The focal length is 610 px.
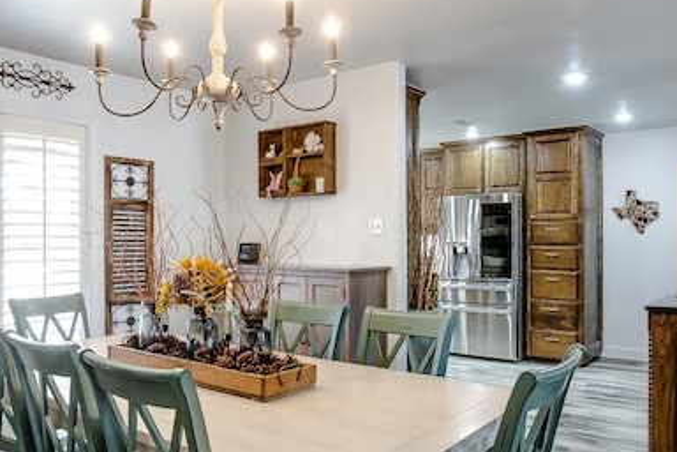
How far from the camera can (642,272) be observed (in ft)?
20.5

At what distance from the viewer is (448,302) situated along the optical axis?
255 inches

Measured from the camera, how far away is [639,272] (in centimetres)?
627

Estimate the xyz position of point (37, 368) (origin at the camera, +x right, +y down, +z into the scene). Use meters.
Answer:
(-0.81, 0.38, 1.59)

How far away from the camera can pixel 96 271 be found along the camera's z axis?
13.1ft

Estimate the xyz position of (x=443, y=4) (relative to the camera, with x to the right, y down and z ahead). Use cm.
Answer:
(50, -106, 301)

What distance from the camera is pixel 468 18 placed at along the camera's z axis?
3.20 m

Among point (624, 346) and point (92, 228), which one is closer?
point (92, 228)

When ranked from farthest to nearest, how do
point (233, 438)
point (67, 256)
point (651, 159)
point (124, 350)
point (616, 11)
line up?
point (651, 159), point (67, 256), point (616, 11), point (124, 350), point (233, 438)

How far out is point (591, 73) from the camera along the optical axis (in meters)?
4.23

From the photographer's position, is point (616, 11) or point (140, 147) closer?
point (616, 11)

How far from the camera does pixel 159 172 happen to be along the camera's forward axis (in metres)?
4.42

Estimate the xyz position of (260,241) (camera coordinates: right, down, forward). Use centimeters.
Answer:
(-61, 12, 466)

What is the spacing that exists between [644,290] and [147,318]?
18.1 ft

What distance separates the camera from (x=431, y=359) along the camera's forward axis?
234 centimetres

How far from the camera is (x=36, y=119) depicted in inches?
147

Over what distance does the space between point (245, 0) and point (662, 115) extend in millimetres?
4300

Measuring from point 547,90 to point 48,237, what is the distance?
3671 millimetres

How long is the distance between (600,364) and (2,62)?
5738mm

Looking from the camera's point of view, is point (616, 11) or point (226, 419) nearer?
point (226, 419)

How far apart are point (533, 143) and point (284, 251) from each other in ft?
10.2

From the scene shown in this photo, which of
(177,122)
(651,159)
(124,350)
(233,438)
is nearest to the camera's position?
(233,438)

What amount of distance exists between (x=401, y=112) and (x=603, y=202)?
3.47 meters
